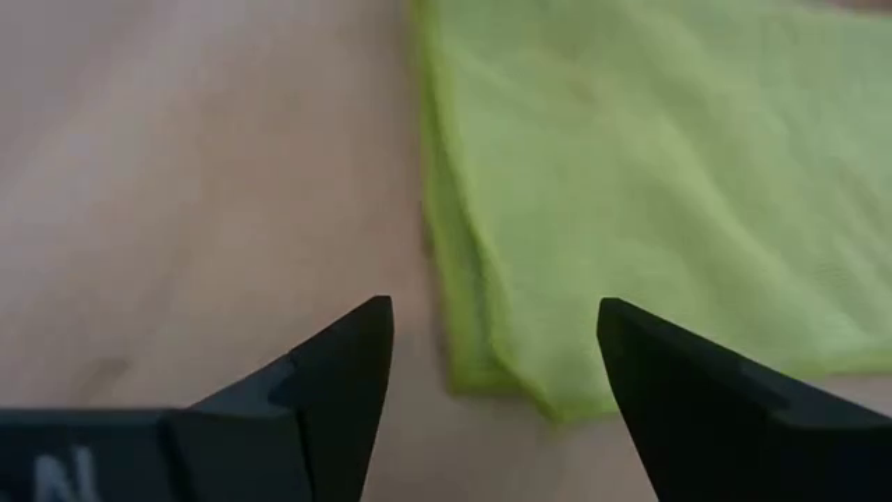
- the lime green towel seen at (658, 131) along-axis offset from the gripper tips: 6.9 cm
- sideways and up-down gripper shift to the lime green towel seen at (658, 131): right by 6.5 cm, up by 3.8 cm
